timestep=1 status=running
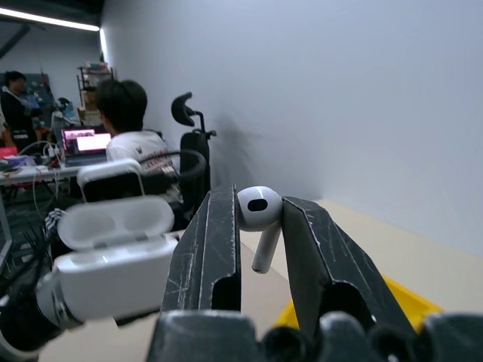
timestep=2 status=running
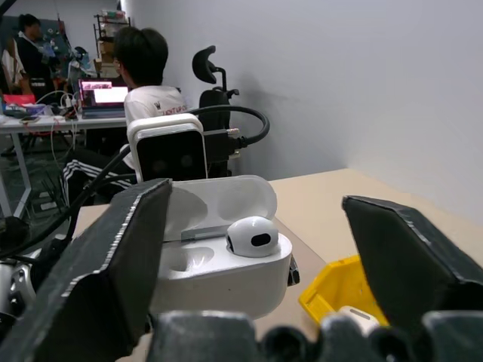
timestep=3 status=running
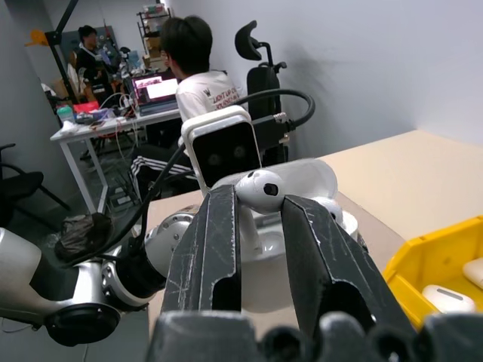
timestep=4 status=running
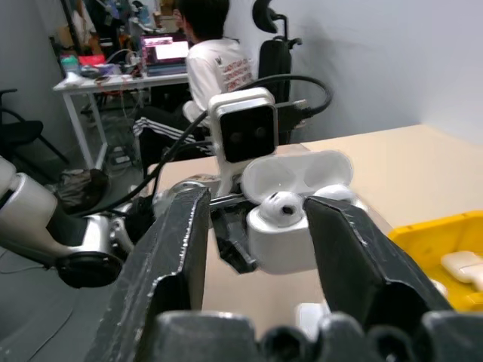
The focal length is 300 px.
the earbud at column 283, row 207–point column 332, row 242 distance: 8.2 centimetres.
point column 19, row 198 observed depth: 26.2 centimetres.
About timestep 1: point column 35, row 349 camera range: 26.2 centimetres.
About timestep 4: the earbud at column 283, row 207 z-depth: 16.2 centimetres.
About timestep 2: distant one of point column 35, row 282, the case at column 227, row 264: Point column 35, row 282.
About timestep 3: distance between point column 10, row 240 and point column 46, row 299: 6.3 centimetres.
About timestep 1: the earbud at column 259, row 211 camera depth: 9.8 centimetres.
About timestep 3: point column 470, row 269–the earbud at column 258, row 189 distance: 36.3 centimetres.
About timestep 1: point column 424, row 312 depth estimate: 39.1 centimetres.
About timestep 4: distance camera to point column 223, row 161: 20.7 centimetres.
